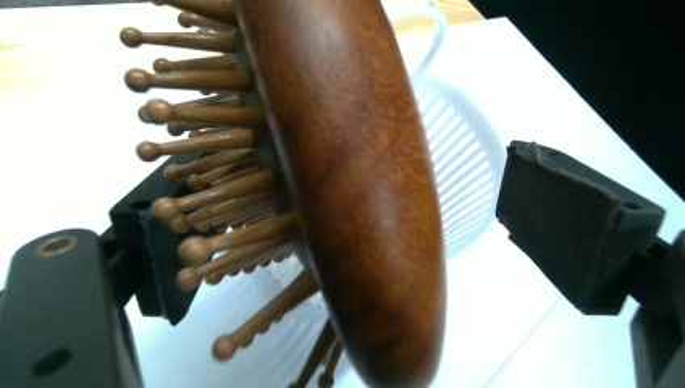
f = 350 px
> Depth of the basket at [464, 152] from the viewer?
Approximately 21.5 centimeters
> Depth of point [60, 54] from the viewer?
Approximately 24.7 centimeters
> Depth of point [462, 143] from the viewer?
Approximately 21.6 centimeters
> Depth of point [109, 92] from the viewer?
Approximately 23.2 centimeters
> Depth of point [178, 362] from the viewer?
Approximately 17.2 centimeters
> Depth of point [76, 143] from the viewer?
Approximately 20.8 centimeters
